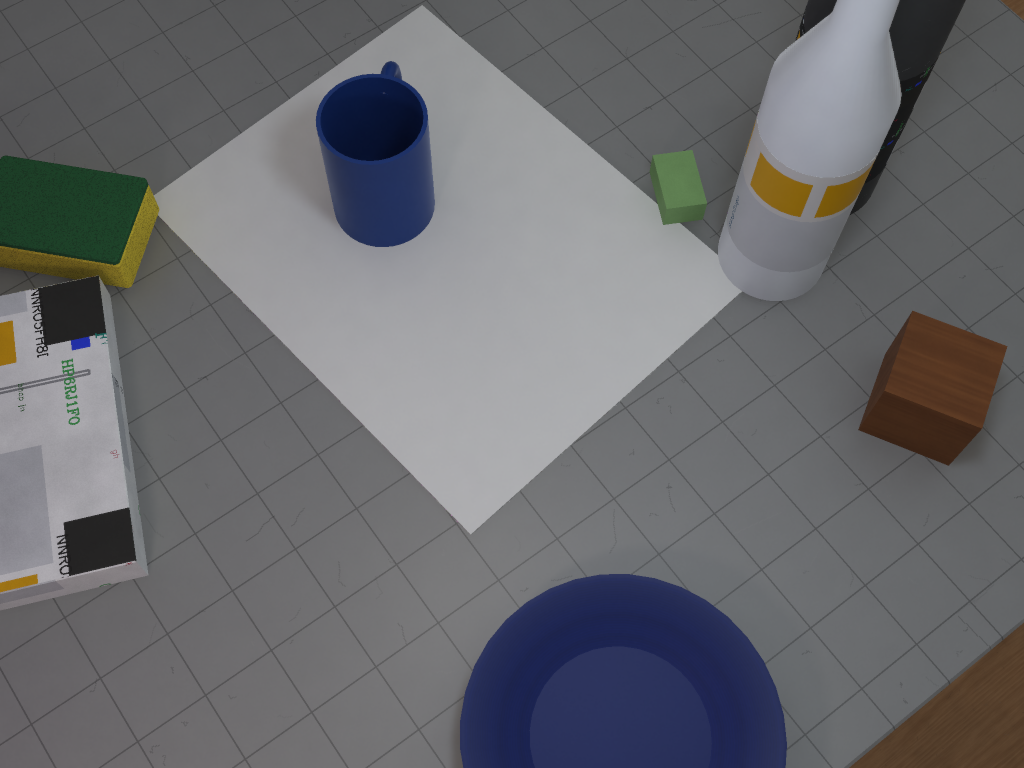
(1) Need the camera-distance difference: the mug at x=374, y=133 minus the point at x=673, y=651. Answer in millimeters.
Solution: The gap is 119 mm.
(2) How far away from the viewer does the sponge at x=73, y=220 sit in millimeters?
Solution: It's about 845 mm away.
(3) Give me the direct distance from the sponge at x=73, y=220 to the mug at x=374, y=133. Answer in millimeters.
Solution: roughly 215 mm
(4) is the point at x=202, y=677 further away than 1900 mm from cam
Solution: no
